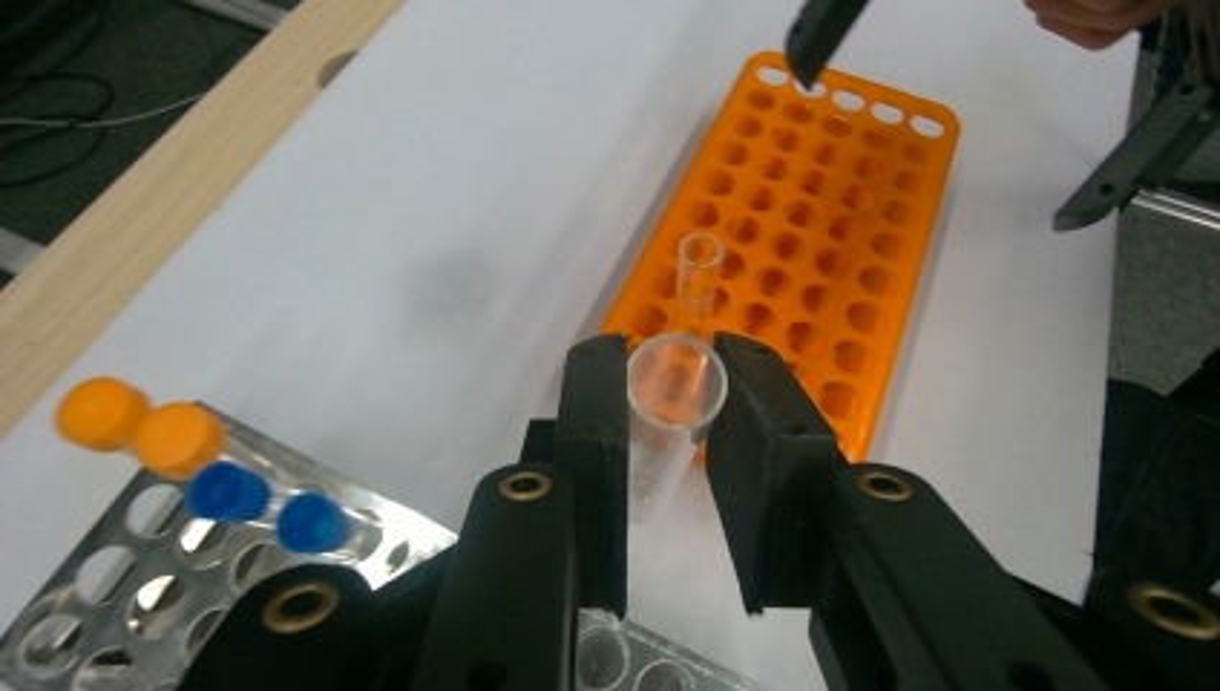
Check this for me: is the orange cap @ (105, 407) narrower than 1 cm? True or false?
Answer:
false
If a person carried the orange cap @ (105, 407) to the orange rack @ (815, 179), would they be moving it farther from the camera or closer to the camera?
Answer:
farther
Taking the orange rack @ (815, 179) as the fixed target, in which direction, right or left, must the orange cap @ (105, 407) travel within the frame?
Answer:
right
The orange rack @ (815, 179) doesn't move. Which direction in the frame, up or down, does the orange cap @ (105, 407) have to travel to reach it?
Answer:
up
